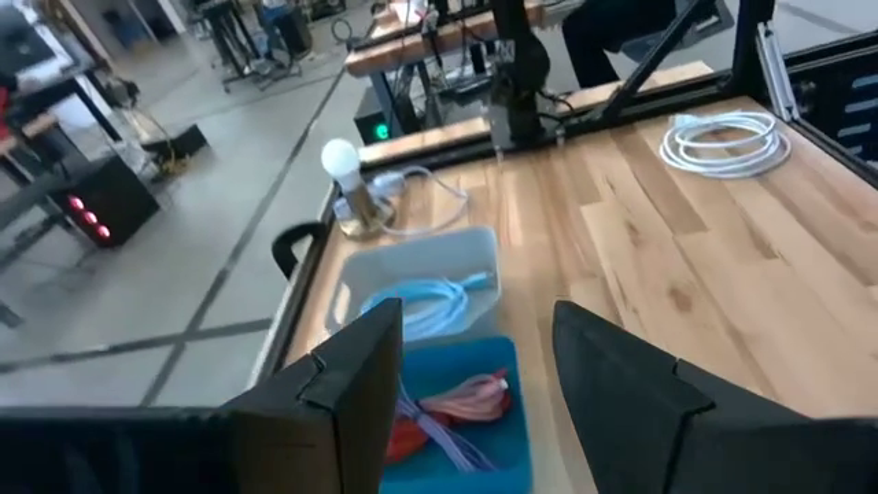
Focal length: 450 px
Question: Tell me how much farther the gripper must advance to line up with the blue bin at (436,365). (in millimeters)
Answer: roughly 291 mm

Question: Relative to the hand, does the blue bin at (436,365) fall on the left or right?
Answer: left

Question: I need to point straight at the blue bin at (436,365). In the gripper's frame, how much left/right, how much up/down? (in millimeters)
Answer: 17 mm to the left, 210 mm down

